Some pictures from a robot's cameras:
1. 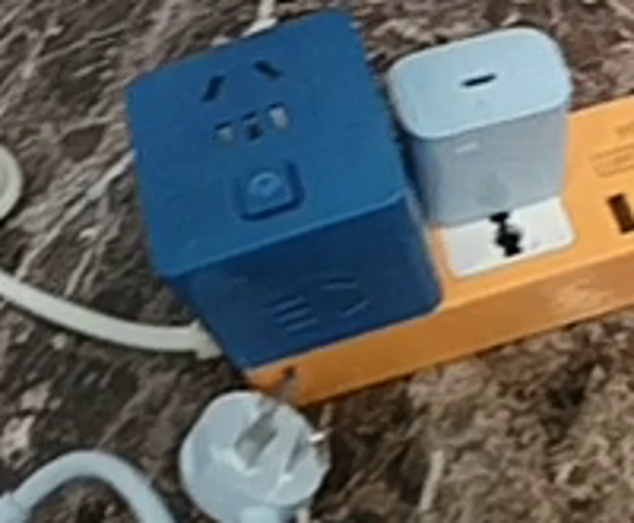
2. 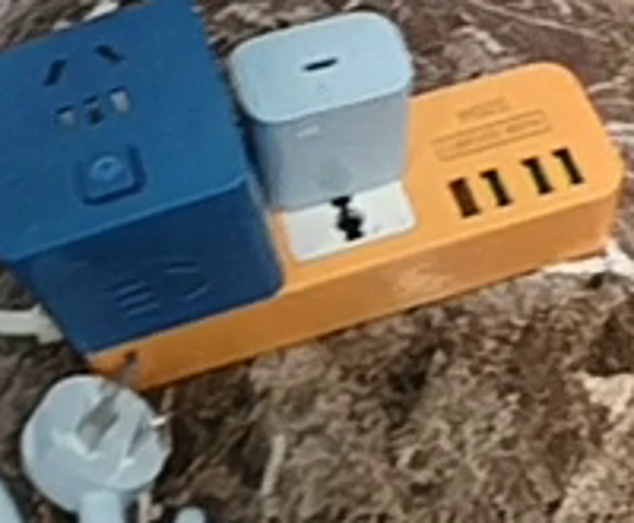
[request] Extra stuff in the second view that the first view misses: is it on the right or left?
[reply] Right.
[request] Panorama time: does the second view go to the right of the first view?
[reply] Yes.
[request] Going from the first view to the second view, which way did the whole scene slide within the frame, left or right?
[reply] Left.
